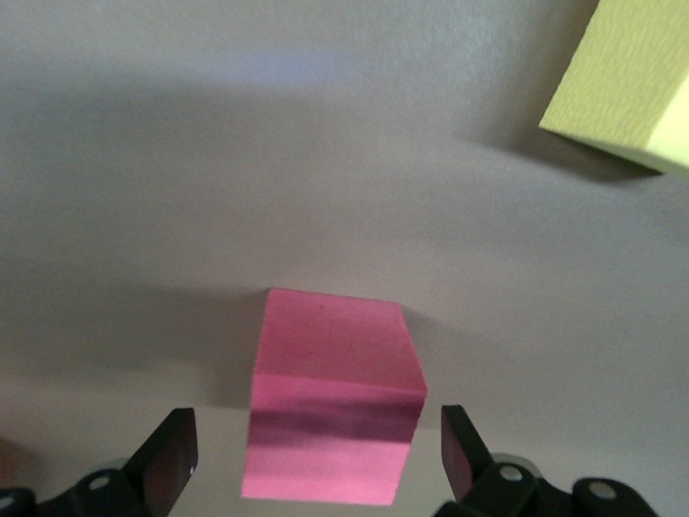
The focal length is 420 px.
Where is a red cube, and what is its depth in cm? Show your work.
Location: (328, 393)
Edge pixels: (251, 392), (422, 409)
Apparent size = √((422 - 251)² + (409 - 392)²) = 172 px
True size ≈ 5.8 cm
Distance from the camera = focal length × true size / apparent size = 420 × 5.8 / 172 = 14.2 cm
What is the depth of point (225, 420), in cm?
21.6
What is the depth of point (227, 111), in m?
0.157
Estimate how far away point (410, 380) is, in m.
0.144
